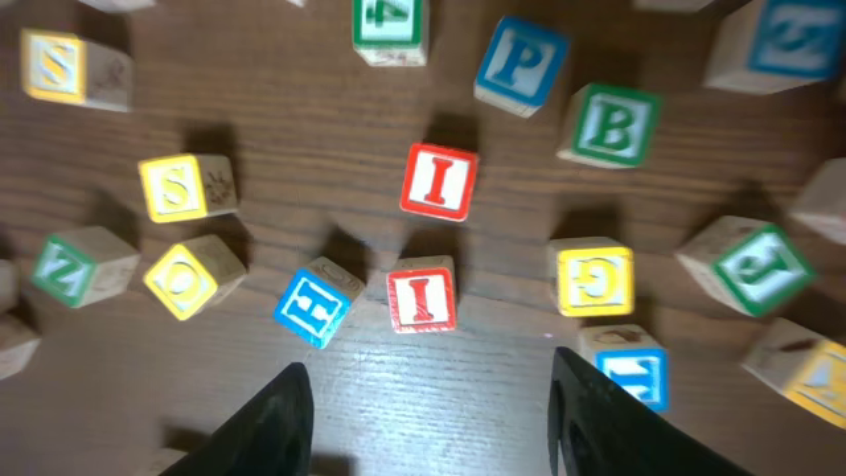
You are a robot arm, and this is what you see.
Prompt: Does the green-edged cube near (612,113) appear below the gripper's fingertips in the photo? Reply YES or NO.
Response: NO.

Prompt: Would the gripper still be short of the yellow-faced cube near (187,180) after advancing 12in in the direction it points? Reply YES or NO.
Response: NO.

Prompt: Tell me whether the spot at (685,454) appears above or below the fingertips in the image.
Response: Below.

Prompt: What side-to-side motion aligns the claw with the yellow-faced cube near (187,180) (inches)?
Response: left: 4.4

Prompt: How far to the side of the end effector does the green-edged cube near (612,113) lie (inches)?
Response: right: 3.1

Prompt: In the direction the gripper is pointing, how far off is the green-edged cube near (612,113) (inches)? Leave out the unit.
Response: 4.4

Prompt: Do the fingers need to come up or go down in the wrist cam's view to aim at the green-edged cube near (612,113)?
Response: up

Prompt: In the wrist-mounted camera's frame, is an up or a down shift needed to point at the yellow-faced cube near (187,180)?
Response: up

